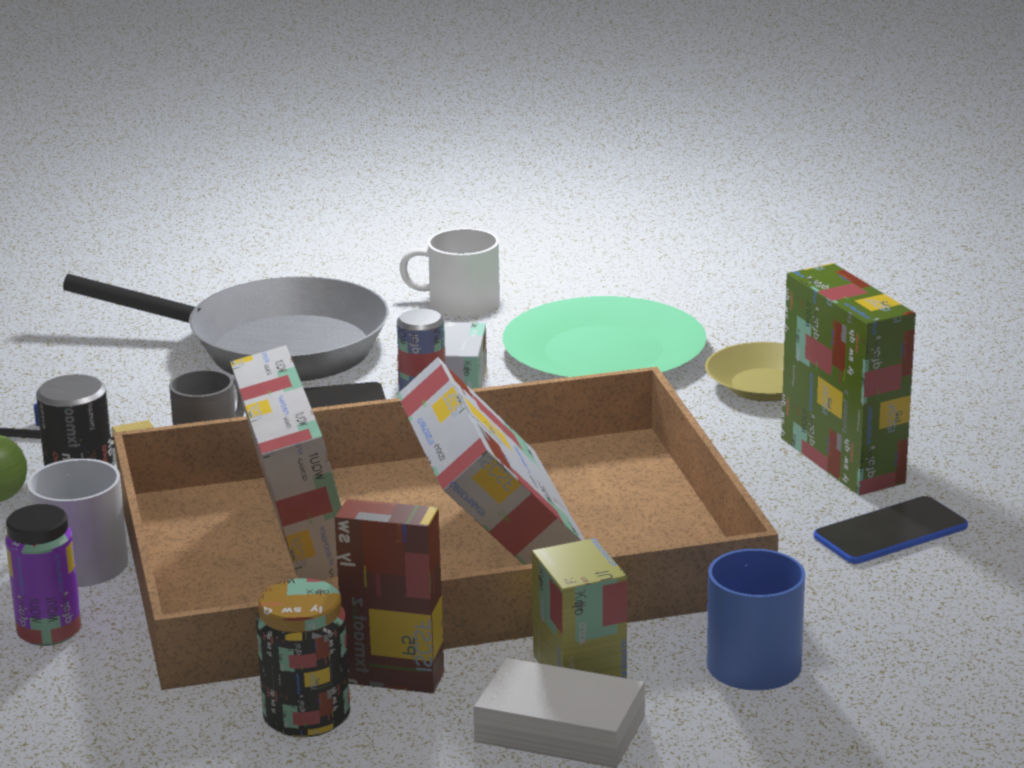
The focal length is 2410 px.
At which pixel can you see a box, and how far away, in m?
(391, 594), 2.182 m

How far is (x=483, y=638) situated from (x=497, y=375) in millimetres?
602

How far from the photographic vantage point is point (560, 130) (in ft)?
11.88

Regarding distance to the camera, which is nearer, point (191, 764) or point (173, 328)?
point (191, 764)

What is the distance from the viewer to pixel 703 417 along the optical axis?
2729 millimetres

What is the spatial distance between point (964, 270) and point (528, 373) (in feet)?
2.08

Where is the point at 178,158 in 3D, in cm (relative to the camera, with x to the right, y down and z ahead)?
(-48.9, -33.1, 354.0)

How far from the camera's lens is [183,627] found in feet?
7.25

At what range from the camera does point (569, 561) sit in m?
2.20

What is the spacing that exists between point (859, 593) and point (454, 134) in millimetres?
1438

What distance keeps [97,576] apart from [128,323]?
2.134ft

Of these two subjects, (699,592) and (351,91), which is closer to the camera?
(699,592)

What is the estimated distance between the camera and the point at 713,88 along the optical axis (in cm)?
378.8

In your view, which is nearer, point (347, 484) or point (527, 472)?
point (527, 472)

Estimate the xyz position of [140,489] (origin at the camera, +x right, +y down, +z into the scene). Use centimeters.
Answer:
(-39.7, 11.3, 257.8)

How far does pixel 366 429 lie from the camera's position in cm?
261.3

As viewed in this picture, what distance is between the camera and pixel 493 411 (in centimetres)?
254.0

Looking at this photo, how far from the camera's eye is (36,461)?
8.725 ft
